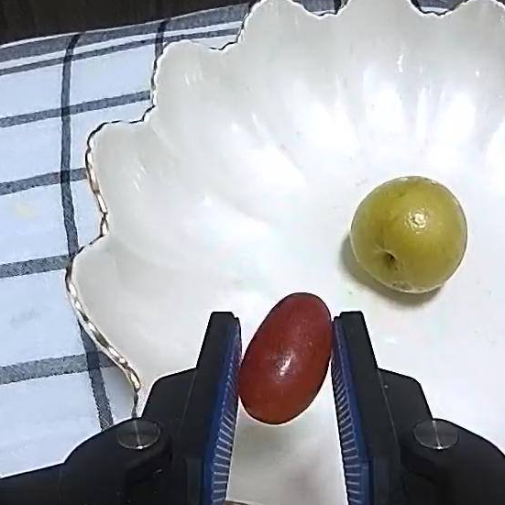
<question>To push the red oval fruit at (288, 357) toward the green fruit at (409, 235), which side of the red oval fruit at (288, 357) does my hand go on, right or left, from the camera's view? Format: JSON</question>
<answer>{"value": "left"}</answer>
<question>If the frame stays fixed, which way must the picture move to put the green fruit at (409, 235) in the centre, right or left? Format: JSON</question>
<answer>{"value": "left"}</answer>
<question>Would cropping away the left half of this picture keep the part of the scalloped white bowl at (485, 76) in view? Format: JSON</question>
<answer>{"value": "yes"}</answer>
